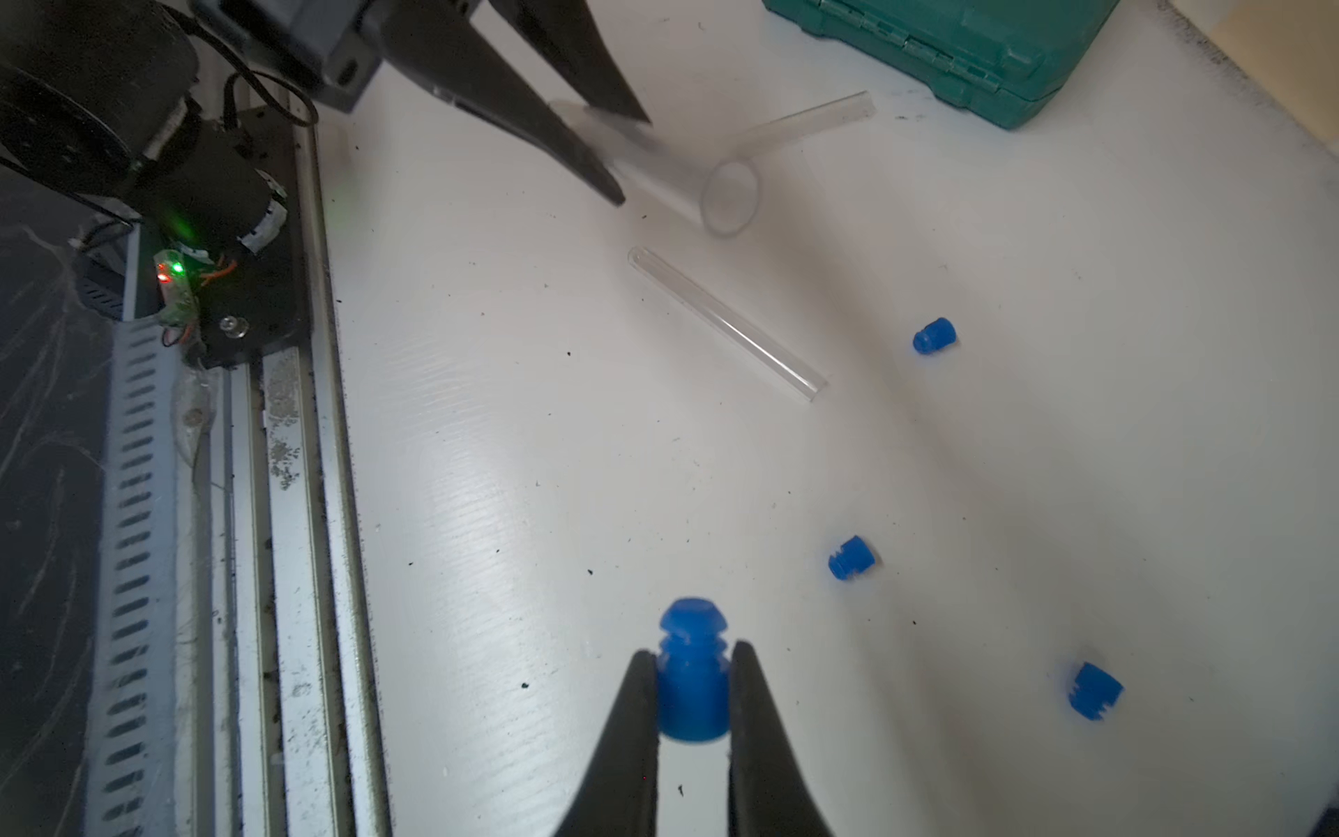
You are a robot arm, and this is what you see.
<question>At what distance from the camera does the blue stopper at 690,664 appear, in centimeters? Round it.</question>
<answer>9 centimeters</answer>
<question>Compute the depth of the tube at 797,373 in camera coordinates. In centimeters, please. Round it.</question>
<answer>29 centimeters</answer>
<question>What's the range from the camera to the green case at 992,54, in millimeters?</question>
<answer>326 millimeters</answer>
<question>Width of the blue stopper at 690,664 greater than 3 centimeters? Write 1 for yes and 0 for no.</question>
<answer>0</answer>
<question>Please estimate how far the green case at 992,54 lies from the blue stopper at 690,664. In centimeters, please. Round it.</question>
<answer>42 centimeters</answer>
